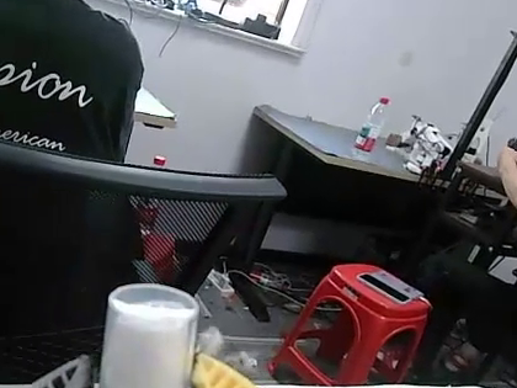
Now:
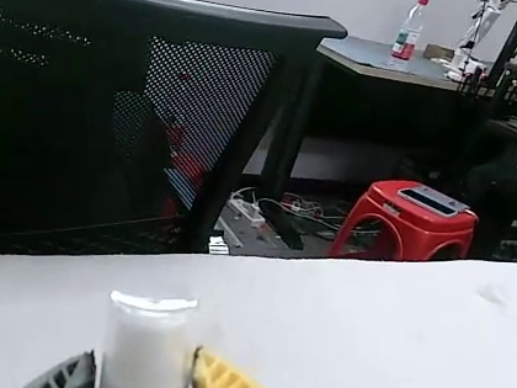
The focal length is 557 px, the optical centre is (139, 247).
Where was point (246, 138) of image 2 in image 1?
[201, 266]
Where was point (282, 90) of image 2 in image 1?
[231, 231]
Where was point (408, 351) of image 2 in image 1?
out of view
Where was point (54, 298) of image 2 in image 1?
out of view
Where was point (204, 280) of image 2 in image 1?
out of view
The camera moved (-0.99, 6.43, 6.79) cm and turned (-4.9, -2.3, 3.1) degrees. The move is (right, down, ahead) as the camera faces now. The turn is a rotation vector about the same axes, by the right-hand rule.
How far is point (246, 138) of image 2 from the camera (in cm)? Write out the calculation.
Match in image 1: (201, 266)
Lens distortion: small
With the camera's turn undone = (201, 266) rotated by (4.9, 2.3, -3.1) degrees = (223, 214)
Disparity in y = 214 - 138 = 76 px
Pixels from centre = 214 - 247 = -33 px
Depth = (focal length * move down - pixels from centre * move ahead) / disparity = (557 * 6.43 - (-33) * 6.79) / 76 = (3581.51 - (-224.07)) / 76 = 3805.58 / 76 = 50.1 cm
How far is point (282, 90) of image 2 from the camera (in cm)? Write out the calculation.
Match in image 1: (231, 231)
Lens distortion: small
With the camera's turn undone = (231, 231) rotated by (4.9, 2.3, -3.1) degrees = (253, 177)
Disparity in y = 177 - 90 = 87 px
Pixels from centre = 177 - 247 = -70 px
Depth = (focal length * move down - pixels from centre * move ahead) / disparity = (557 * 6.43 - (-70) * 6.79) / 87 = (3581.51 - (-475.3)) / 87 = 4056.81 / 87 = 46.6 cm
